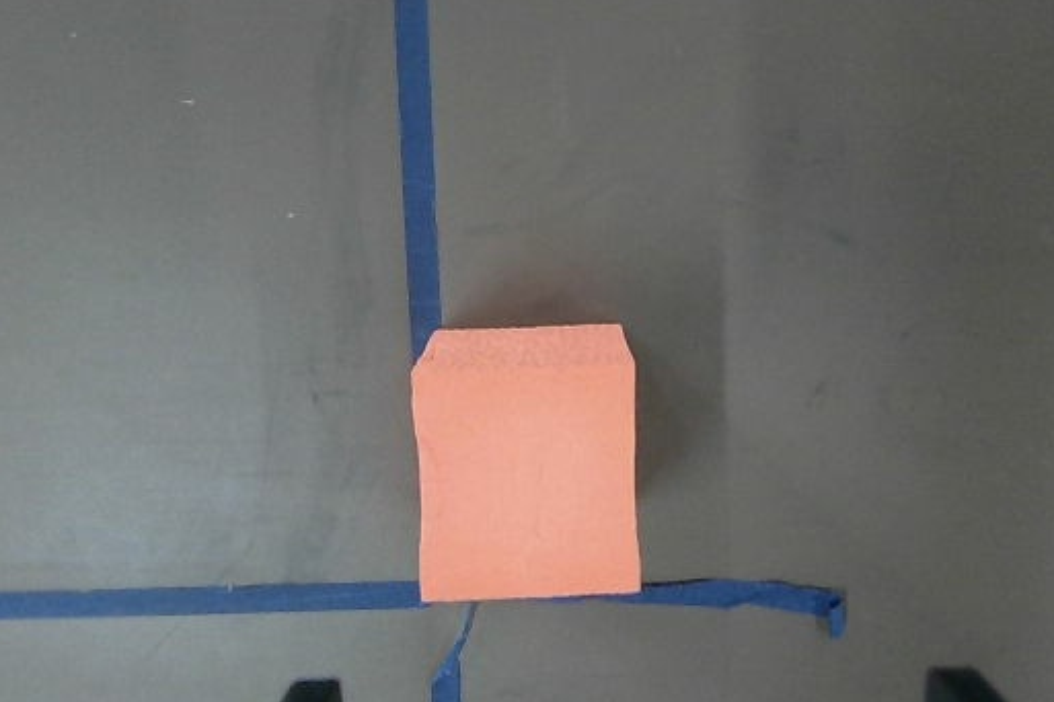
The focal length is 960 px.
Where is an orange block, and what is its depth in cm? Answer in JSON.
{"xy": [522, 411], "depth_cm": 24.9}
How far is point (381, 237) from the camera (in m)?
0.29
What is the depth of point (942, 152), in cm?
29.2
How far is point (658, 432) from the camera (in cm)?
30.8
